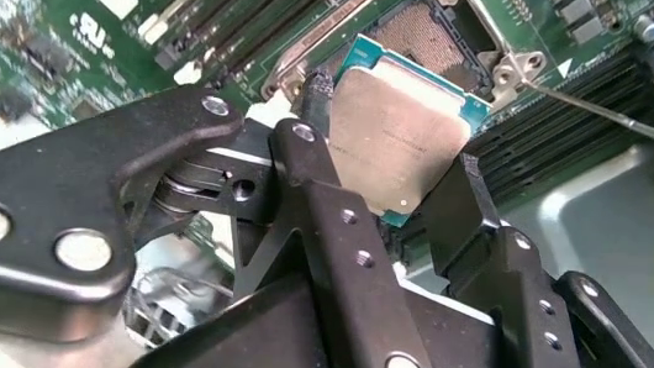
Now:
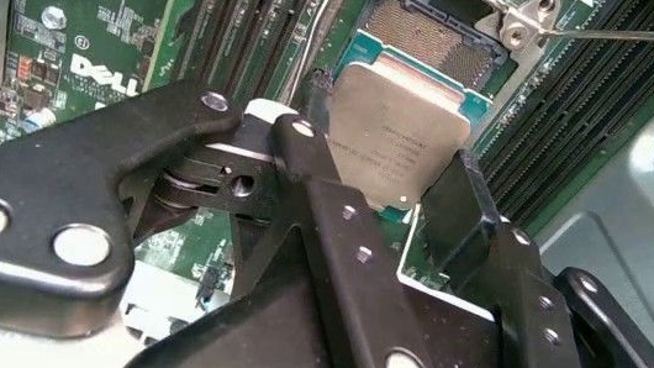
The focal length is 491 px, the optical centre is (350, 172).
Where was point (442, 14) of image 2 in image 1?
[458, 34]
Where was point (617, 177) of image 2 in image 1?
[527, 217]
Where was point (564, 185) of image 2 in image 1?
hidden
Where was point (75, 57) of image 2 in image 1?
out of view
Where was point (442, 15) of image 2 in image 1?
[457, 35]
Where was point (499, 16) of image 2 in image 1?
[498, 55]
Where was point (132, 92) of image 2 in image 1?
out of view
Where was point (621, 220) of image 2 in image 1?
hidden
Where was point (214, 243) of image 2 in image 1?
hidden
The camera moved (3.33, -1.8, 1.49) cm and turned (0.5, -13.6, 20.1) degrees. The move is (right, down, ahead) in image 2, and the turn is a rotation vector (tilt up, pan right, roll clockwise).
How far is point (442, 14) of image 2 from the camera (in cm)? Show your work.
Same point in image 1: (458, 34)
Lens distortion: small
Without the rotation = (458, 34) rotated by (-0.5, 13.6, -20.1) degrees = (527, -23)
Parallax in x = 527 - 442 = 85 px
Pixels from centre = 527 - 350 = 177 px
Depth = (focal length * move right - pixels from centre * move ahead) / parallax = (491 * 3.33 - 177 * 1.49) / 85 = (1635.03 - 263.73) / 85 = 1371.3 / 85 = 16.1 cm
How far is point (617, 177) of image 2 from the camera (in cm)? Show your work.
Same point in image 1: (527, 217)
Lens distortion: small
Without the rotation = (527, 217) rotated by (-0.5, 13.6, -20.1) degrees = (678, 133)
Parallax in x = 678 - 617 = 61 px
Pixels from centre = 678 - 350 = 328 px
Depth = (focal length * move right - pixels from centre * move ahead) / parallax = (491 * 3.33 - 328 * 1.49) / 61 = (1635.03 - 488.72) / 61 = 1146.31 / 61 = 18.8 cm
